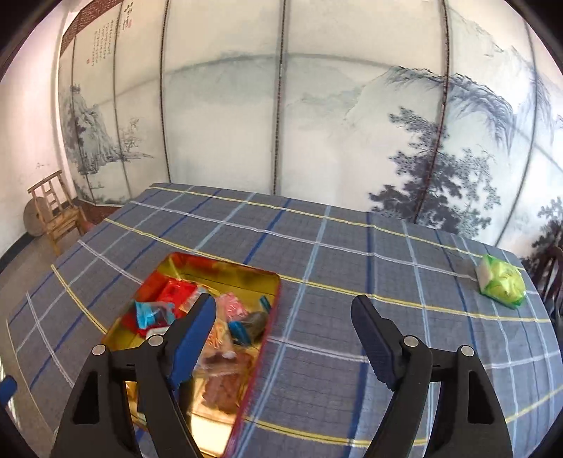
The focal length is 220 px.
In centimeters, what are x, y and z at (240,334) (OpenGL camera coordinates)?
(-4.9, -11.1, -23.1)

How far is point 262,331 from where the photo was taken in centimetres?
24.0

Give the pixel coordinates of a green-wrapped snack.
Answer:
(501, 284)

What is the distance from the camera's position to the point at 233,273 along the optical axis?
0.992ft

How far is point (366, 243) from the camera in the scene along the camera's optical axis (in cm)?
42.9

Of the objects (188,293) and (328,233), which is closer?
(188,293)

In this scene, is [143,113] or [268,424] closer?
[268,424]

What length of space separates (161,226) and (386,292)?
48.5cm

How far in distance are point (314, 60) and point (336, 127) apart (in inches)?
8.88

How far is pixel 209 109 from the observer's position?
63.1 centimetres

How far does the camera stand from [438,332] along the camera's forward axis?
0.248 metres

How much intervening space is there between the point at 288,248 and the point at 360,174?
390 millimetres

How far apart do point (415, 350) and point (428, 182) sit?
0.682 metres

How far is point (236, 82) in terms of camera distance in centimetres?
56.0

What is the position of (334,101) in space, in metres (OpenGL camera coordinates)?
(0.151, 0.399, -0.525)

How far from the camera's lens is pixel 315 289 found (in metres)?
0.325

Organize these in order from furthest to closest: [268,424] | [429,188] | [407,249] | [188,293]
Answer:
[429,188], [407,249], [188,293], [268,424]

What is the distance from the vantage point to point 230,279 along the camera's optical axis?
31.0cm
